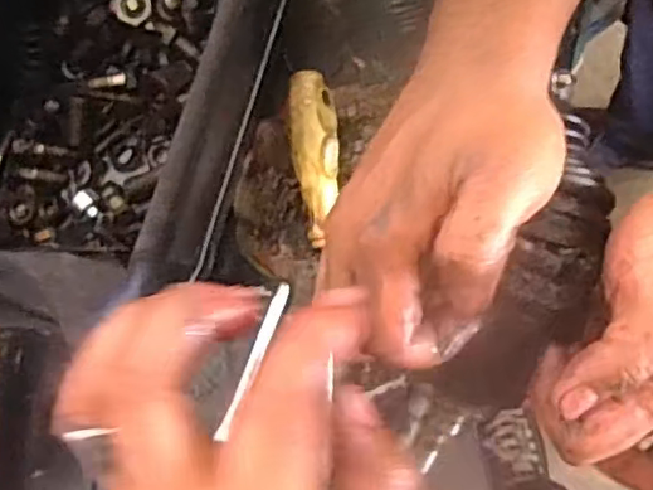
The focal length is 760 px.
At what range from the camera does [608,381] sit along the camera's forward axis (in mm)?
280

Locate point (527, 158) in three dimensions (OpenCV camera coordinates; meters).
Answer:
(0.068, -0.029, 0.257)

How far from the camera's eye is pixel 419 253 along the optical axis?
276 millimetres

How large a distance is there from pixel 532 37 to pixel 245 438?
180 mm

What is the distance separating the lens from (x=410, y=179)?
0.887 feet

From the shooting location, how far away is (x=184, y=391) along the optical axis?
19.8 centimetres

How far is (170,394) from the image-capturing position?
0.644ft

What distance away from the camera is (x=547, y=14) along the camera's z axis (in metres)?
0.282

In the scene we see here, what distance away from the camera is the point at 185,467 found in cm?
19.8

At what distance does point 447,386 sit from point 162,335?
6.39 inches

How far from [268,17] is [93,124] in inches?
5.78

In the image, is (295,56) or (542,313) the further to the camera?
(295,56)

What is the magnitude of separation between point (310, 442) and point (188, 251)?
23.4 centimetres

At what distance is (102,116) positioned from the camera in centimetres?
50.5

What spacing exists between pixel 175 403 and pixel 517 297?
0.512 feet

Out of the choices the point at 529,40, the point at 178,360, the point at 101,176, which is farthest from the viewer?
the point at 101,176

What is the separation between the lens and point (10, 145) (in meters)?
0.509

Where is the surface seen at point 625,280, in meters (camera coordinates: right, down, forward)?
(0.112, 0.014, 0.283)

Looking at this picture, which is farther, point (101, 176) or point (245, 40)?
point (101, 176)

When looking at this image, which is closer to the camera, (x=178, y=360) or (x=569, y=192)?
(x=178, y=360)

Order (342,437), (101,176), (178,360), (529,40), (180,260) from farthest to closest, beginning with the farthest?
(101,176), (180,260), (529,40), (342,437), (178,360)

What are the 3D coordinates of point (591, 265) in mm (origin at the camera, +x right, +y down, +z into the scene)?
(106, 9, 303)

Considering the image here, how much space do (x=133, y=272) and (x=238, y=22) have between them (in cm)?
14.8
